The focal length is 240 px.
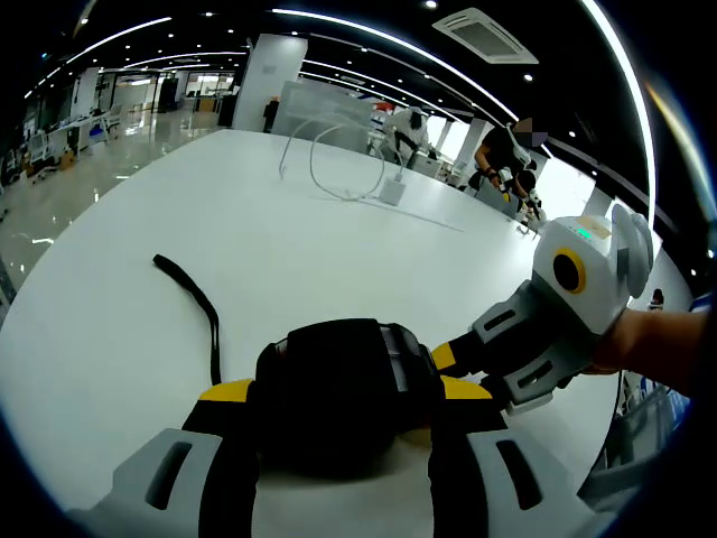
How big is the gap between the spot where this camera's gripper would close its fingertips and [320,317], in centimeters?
9.5

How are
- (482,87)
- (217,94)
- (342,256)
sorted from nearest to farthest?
(342,256) → (482,87) → (217,94)

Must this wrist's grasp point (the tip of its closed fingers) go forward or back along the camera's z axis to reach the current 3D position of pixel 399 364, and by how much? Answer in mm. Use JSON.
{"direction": "back", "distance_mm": 34}

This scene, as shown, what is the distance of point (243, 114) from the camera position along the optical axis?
4.001 meters

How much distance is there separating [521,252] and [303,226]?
0.748 m

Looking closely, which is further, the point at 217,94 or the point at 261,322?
the point at 217,94

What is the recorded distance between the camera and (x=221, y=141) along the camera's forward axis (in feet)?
1.911

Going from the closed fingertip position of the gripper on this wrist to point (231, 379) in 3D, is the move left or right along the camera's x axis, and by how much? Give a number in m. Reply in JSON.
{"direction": "left", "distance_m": 0.084}

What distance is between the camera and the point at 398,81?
4.658 metres

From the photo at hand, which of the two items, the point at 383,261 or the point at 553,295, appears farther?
the point at 383,261

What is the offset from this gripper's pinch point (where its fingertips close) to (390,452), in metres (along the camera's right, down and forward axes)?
(0.022, 0.062, 0.009)

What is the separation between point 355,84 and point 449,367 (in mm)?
7010

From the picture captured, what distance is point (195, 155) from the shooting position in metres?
0.432

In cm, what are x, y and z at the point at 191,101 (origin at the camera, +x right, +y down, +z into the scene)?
(-357.4, -378.1, 327.4)

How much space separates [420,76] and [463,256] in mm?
6020

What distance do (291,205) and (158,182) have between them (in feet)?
0.854

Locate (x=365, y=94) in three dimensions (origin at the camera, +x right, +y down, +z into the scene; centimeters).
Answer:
(36.2, -482.5, 513.0)

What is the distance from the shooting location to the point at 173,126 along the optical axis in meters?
2.897

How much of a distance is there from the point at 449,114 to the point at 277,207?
7.071 m

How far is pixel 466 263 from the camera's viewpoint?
0.398 meters

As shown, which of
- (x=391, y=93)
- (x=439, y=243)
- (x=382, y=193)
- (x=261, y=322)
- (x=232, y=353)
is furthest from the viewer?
(x=391, y=93)

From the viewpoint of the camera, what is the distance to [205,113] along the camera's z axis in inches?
147.03

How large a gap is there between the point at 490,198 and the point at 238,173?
1.440m

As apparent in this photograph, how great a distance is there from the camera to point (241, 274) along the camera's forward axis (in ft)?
0.689

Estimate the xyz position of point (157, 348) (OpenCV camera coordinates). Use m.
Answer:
(-0.141, 0.055, 0.122)

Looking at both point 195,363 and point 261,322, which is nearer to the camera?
point 195,363

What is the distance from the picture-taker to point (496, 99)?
3.114 meters
